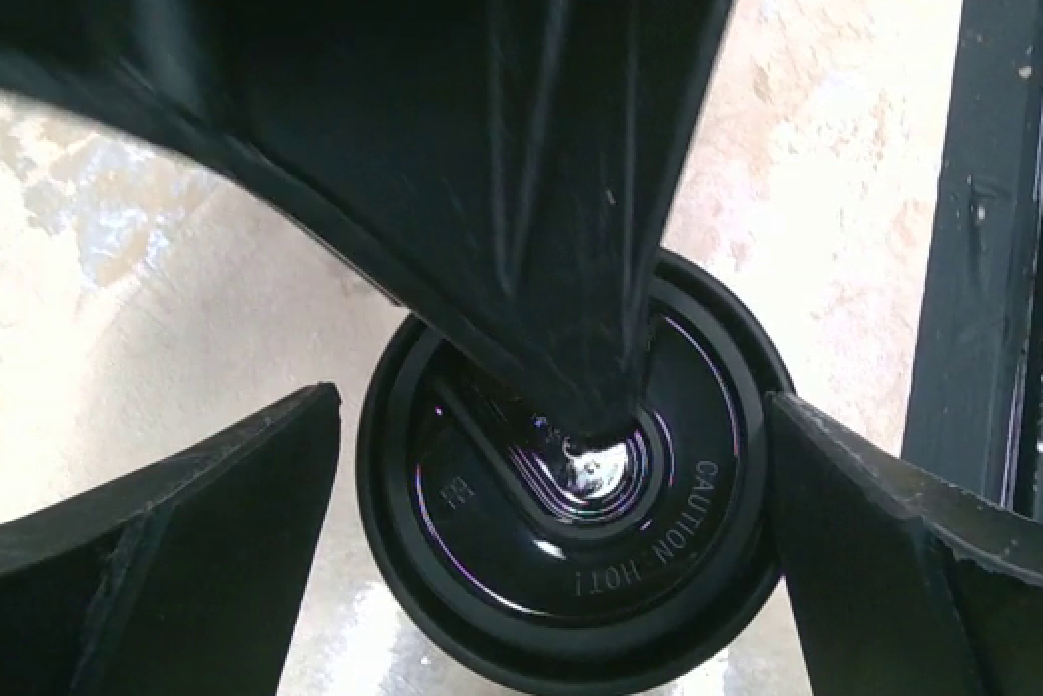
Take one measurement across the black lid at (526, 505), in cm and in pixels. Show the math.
Actual span: about 7.2 cm
Edges: (369, 547), (766, 441)
Span in pixels = sqrt((766 - 369)^2 + (547 - 441)^2) = 411 px
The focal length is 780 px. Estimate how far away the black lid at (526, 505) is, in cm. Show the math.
Distance = focal length * actual span / span in pixels = 780 * 7.2 / 411 = 13.7 cm
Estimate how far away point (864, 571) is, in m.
0.097
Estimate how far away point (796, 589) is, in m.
0.128
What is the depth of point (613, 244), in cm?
11.2
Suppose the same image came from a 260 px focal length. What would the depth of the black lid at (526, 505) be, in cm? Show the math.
Distance = focal length * actual span / span in pixels = 260 * 7.2 / 411 = 4.6 cm
